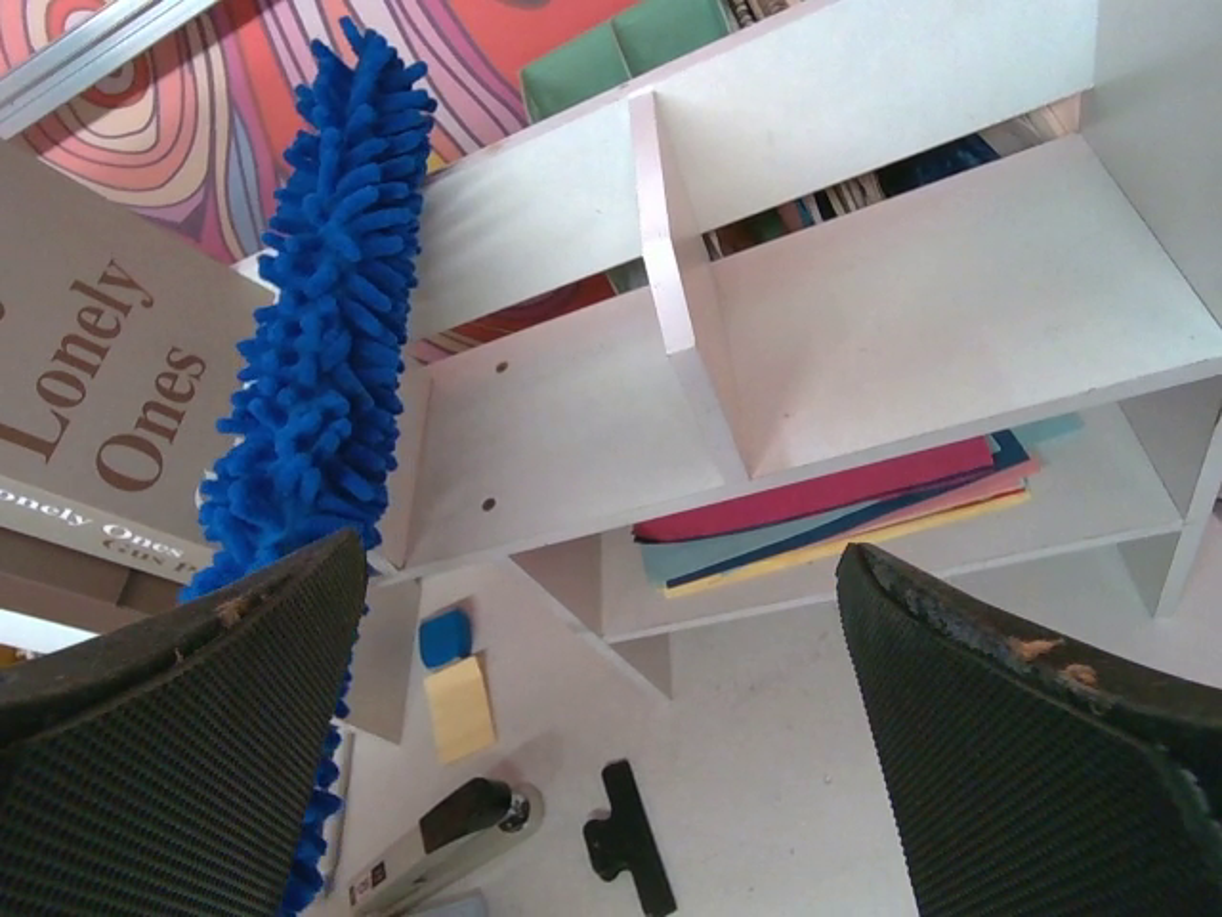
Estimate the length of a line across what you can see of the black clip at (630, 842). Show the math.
True span ≈ 4.4 cm
Opposite edges: (591, 855), (652, 835)
Span in the image = sqrt((652 - 591)^2 + (855 - 835)^2) = 64 px
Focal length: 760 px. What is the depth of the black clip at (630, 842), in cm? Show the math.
Distance from the camera = focal length * true span / span in the image = 760 * 4.4 / 64 = 52.3 cm
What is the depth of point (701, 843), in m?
0.49
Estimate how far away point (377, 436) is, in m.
0.30
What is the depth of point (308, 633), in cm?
12.2
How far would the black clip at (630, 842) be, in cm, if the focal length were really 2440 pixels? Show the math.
Distance from the camera = focal length * true span / span in the image = 2440 * 4.4 / 64 = 167.8 cm
